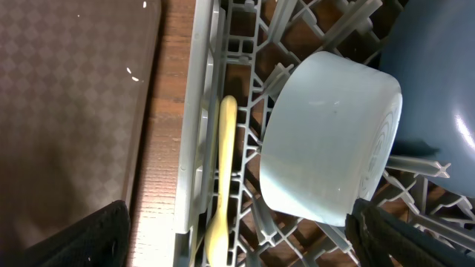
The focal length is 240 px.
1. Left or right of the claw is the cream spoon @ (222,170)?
left
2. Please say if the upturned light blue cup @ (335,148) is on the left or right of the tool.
right
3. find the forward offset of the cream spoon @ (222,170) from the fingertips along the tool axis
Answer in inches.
4.3 in
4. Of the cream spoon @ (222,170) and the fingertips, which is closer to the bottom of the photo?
the fingertips
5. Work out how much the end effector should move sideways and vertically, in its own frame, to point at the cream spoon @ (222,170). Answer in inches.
left 0.5 in / down 1.9 in
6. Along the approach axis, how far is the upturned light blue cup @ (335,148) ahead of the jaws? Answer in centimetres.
3.4 cm
